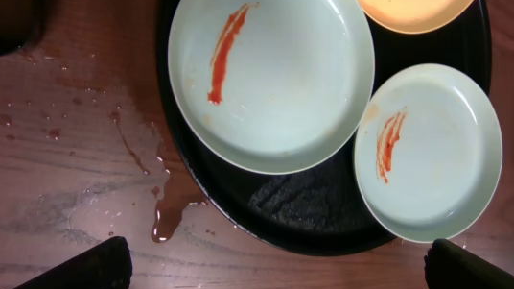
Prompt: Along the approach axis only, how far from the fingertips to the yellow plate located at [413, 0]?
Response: 27.3 cm

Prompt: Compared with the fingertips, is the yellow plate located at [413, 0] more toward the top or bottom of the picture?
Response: top

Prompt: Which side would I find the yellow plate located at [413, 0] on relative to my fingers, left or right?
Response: right

